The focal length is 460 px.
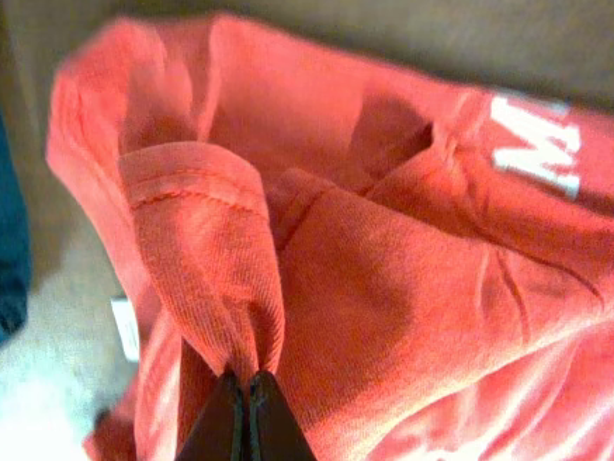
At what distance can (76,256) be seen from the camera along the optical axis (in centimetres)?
21.5

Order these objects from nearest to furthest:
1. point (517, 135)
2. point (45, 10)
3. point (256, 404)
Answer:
point (256, 404), point (45, 10), point (517, 135)

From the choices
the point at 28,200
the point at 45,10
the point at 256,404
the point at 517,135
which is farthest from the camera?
the point at 517,135

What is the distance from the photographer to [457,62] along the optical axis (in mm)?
212

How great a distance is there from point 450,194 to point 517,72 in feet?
0.201

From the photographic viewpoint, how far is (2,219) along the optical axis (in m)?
0.187

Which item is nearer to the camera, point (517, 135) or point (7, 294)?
point (7, 294)

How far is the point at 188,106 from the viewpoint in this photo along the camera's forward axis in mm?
193

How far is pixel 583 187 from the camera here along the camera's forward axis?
241 mm

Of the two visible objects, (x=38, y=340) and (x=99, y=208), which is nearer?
(x=99, y=208)

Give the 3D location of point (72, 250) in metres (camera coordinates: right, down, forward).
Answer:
(-0.116, 0.010, 0.214)

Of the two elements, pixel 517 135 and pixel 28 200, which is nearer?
pixel 28 200

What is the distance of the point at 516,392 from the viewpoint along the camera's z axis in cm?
24.5

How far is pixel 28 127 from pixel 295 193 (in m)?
0.125

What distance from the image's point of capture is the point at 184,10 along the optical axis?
18.8cm

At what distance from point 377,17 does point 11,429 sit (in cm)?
29.1

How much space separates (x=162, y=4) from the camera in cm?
18.6

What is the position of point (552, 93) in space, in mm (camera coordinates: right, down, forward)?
(112, -63, 223)

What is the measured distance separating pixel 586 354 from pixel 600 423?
0.044 m

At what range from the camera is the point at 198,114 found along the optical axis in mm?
194

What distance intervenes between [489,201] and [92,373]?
0.225 m

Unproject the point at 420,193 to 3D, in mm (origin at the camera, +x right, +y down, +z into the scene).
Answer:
(53, -18, 224)

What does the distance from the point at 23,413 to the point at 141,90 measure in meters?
0.195
